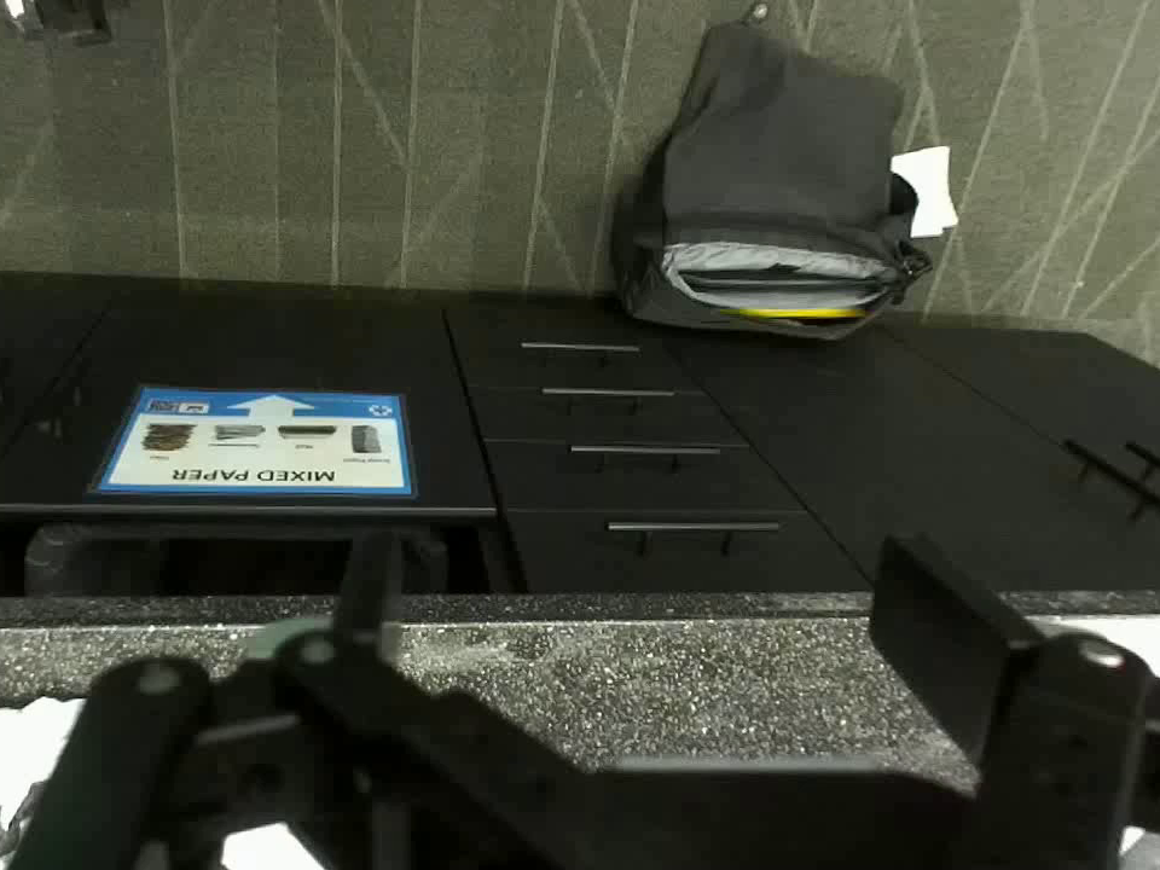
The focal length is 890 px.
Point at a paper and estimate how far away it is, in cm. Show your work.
Location: (922, 164)
Edges: (919, 150), (929, 236)
Size in pixels = √((929 − 919)² + (236 − 150)²) = 87 px
Physical size ≈ 13.7 cm
Distance from the camera = focal length × physical size ÷ size in pixels = 890 × 13.7 ÷ 87 = 140.1 cm
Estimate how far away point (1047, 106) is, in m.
1.409
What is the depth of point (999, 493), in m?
0.919
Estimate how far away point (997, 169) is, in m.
1.445
